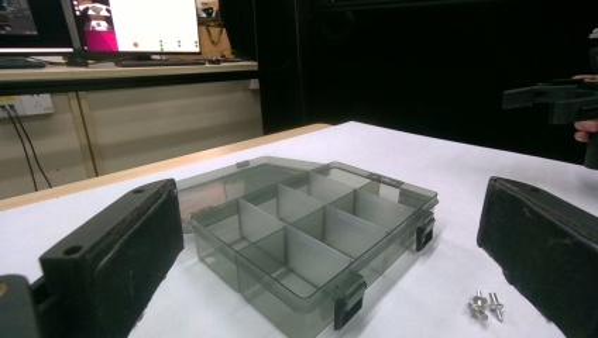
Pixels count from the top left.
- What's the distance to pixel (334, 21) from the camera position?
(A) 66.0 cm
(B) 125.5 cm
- B
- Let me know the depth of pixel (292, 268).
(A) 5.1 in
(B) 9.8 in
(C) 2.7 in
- B
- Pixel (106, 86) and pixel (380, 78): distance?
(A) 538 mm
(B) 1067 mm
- B
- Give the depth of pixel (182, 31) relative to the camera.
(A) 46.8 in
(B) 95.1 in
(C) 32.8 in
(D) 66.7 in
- D
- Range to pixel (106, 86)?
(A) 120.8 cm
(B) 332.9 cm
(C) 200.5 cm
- A
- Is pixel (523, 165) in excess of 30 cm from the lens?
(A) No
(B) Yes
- B
